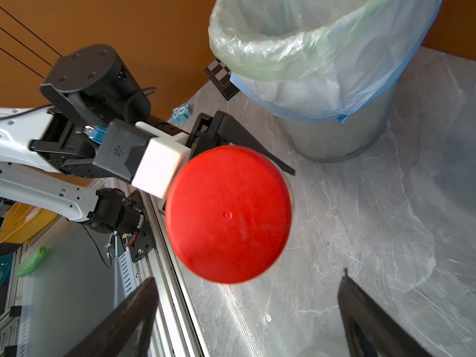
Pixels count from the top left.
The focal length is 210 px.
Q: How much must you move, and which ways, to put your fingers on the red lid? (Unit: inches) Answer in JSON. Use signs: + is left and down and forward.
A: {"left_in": 0, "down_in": -1, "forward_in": 1}
